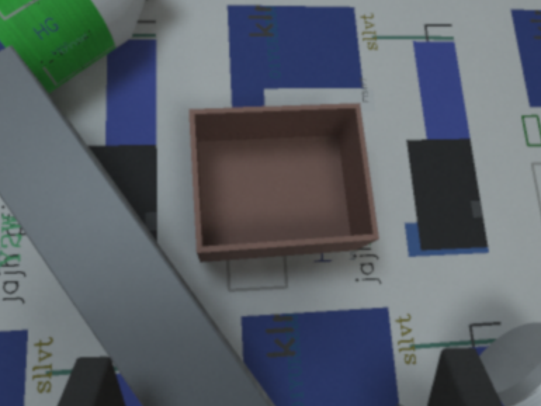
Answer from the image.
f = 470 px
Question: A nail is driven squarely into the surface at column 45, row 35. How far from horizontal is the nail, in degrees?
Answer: 45

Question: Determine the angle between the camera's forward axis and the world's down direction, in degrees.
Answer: 15

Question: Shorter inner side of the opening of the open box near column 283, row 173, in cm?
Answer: 6.2

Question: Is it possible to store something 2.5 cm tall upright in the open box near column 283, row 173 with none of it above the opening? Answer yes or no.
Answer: yes

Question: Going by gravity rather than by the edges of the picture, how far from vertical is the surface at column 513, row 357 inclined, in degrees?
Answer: 0

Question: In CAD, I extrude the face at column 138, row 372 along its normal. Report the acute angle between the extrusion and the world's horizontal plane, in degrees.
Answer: 90

